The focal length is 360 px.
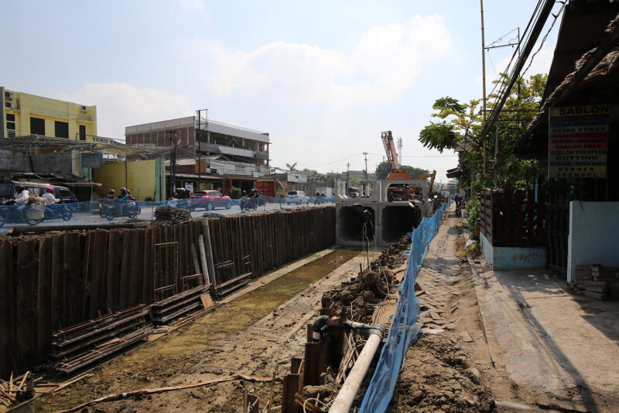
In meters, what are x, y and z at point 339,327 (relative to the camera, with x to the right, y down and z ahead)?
(0.44, 1.77, 5.33)

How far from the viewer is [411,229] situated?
3020 centimetres

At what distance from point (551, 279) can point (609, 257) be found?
1357 millimetres

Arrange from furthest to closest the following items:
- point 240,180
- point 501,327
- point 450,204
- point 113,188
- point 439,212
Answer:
1. point 450,204
2. point 240,180
3. point 113,188
4. point 439,212
5. point 501,327

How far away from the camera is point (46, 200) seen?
12992mm

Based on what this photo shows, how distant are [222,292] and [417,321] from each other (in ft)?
29.1

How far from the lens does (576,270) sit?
6.98 meters

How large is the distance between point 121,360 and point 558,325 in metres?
9.07

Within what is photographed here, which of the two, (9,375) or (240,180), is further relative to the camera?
(240,180)

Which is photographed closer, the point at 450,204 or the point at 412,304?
the point at 412,304

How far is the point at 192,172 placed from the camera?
1677 inches

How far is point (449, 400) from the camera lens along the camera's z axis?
4.03m

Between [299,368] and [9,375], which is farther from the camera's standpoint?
[9,375]

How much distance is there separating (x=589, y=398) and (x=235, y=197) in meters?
36.5

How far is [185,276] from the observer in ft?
41.5

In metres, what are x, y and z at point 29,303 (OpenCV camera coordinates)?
(-6.14, 2.12, 7.96)

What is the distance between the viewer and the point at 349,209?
2883cm

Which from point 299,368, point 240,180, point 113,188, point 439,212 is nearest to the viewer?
point 299,368

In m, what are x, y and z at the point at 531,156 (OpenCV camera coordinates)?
(8.33, -1.86, 13.64)

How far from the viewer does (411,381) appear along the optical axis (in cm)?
447

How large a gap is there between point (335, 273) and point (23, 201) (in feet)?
42.6

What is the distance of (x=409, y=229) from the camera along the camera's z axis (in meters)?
31.2

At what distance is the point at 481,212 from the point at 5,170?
2971cm
